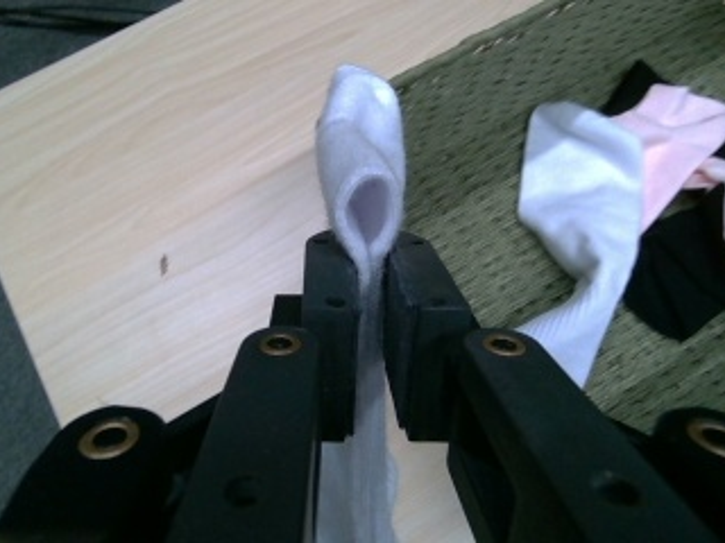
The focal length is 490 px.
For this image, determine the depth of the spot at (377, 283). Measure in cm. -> 10.8
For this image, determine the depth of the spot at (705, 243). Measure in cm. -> 35.1
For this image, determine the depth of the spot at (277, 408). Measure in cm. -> 6.2
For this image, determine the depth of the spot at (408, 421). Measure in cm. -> 8.9
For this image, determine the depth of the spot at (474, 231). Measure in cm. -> 36.6
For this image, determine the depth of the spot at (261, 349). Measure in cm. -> 7.4
